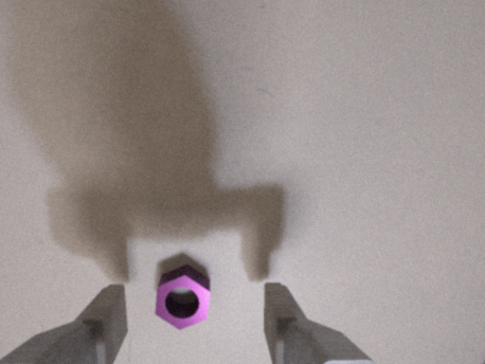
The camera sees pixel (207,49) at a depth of 0.138 m.
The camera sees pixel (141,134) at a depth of 0.140 m.
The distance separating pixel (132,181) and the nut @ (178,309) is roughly 0.070 m.
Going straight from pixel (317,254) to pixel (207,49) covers 0.115 m.
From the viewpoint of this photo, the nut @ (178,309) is 0.148 m away.
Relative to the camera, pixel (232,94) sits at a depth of 0.142 m.
